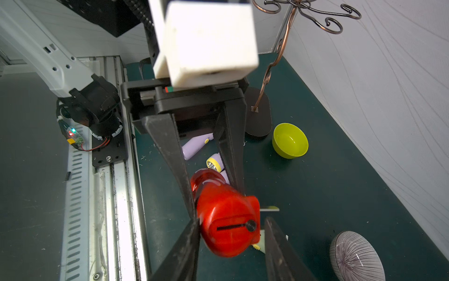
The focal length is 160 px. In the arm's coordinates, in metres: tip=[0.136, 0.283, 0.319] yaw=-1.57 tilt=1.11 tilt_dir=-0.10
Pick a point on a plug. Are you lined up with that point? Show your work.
Plug: at (233, 228)
Where the gripper would land if lowered vertically: (230, 226)
Gap right in the picture ≈ 0.002 m
Gap up in the picture ≈ -0.001 m
Picture right, in the arm's axes = (cos(yaw), sin(yaw)) = (cos(-1.57), sin(-1.57)) = (0.001, -1.000)
Picture up, in the arm's axes = (-sin(yaw), cos(yaw)) = (1.000, 0.001)
Move = gap right · picture right + gap up · picture up = 0.002 · (0.001, -1.000) + (-0.001) · (1.000, 0.001) = (-0.001, -0.002) m
Target = tip + move = (0.136, 0.283) + (-0.001, -0.002) = (0.135, 0.281) m
Distance to move = √((-0.001)² + (-0.002)²) = 0.002 m
Lined up (within 0.02 m)? 0.002 < 0.02, so yes
